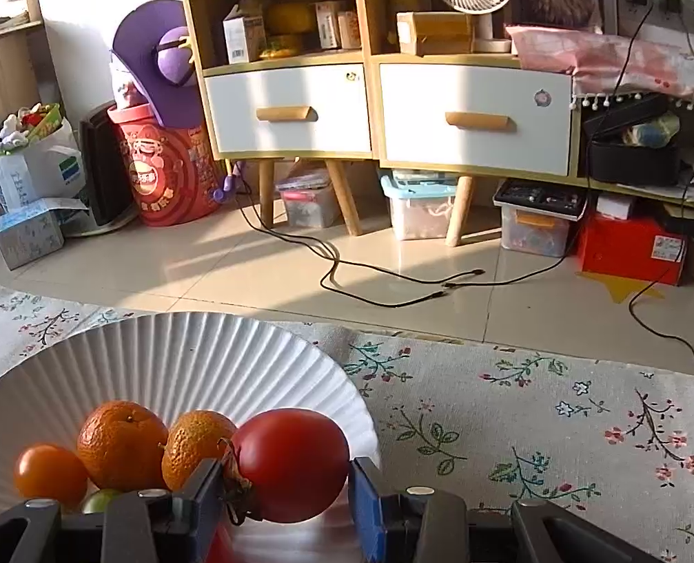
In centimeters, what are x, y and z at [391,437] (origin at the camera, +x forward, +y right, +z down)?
(22.7, 2.1, 7.0)

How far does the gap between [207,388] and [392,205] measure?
935 mm

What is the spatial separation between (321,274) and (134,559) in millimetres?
974

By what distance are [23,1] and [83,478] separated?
184.6 centimetres

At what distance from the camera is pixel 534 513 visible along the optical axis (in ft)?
0.268

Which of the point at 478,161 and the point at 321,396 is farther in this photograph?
the point at 478,161

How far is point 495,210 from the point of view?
3.563ft

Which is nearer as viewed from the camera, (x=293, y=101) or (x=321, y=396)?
(x=321, y=396)

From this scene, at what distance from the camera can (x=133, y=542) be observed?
0.067 meters

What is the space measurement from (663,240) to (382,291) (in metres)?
0.581

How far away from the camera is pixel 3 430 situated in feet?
0.666

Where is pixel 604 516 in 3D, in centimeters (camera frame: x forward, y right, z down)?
(17.8, 11.0, 9.2)

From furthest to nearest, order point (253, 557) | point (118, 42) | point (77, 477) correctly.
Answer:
point (118, 42)
point (77, 477)
point (253, 557)

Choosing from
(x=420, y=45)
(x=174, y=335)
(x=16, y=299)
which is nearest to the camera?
(x=174, y=335)

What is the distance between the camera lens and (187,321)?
25.0 centimetres

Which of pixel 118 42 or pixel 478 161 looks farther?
pixel 118 42

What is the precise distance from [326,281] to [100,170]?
70.7 cm

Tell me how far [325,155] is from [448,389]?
0.874 m

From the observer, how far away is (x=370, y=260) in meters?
1.070

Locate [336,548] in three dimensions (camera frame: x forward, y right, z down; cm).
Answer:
(14.3, -0.2, 8.2)

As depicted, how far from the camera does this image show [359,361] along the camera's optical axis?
0.273 m

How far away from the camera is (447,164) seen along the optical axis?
971mm

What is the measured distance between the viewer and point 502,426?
22.7 cm
